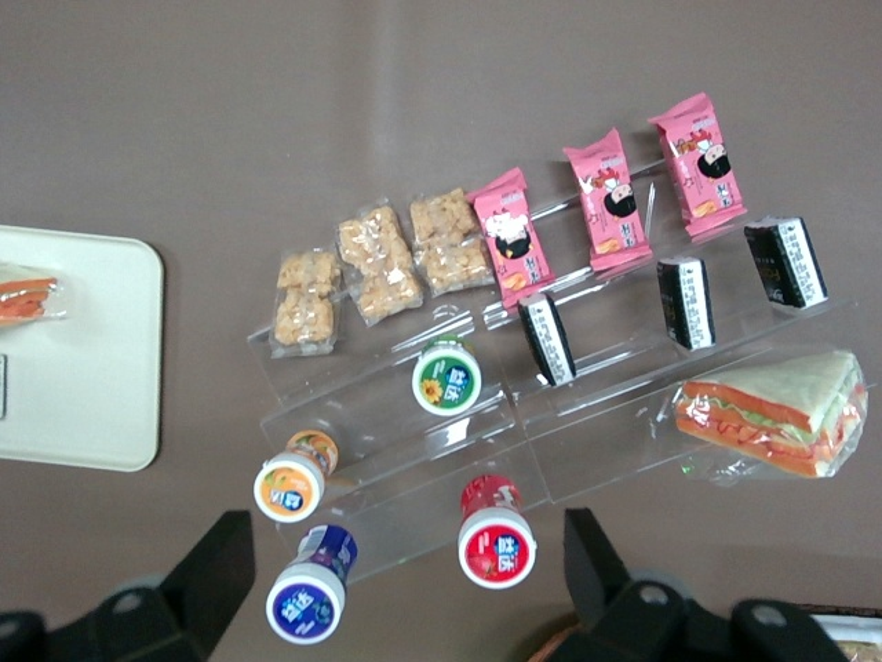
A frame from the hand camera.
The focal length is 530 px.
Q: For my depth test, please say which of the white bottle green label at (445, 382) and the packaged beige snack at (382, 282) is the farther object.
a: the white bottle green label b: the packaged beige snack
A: b
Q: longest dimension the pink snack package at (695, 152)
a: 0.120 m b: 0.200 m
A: a
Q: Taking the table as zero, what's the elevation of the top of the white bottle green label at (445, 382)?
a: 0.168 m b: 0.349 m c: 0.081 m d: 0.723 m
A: a
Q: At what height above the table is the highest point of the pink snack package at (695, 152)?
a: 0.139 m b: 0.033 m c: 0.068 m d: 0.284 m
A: c
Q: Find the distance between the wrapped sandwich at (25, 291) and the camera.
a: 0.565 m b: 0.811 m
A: a
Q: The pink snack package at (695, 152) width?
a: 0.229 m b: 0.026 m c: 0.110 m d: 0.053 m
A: d
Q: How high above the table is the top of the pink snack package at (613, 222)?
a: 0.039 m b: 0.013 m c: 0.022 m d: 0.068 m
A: d
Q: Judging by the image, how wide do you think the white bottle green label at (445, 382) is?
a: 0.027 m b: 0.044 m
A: b
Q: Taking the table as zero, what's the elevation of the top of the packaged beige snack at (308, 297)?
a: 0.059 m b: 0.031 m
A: a
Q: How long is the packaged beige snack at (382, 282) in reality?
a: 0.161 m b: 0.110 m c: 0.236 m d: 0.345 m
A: b
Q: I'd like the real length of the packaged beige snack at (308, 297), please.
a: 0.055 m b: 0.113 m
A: b
